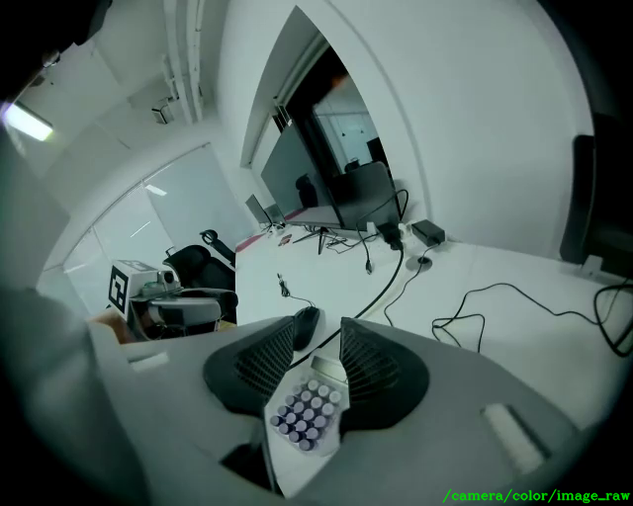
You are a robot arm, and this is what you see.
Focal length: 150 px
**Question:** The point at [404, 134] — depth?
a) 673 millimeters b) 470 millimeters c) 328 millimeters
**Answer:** c) 328 millimeters

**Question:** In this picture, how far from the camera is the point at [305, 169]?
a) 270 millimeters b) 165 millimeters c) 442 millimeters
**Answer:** c) 442 millimeters

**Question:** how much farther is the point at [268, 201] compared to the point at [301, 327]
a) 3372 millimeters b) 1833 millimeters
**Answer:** b) 1833 millimeters

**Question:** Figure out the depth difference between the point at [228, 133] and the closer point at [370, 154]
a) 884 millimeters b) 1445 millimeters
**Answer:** a) 884 millimeters

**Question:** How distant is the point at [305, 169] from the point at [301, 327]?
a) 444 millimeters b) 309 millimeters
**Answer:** a) 444 millimeters

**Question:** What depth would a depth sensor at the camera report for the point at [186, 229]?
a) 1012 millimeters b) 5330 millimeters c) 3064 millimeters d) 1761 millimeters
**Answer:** d) 1761 millimeters

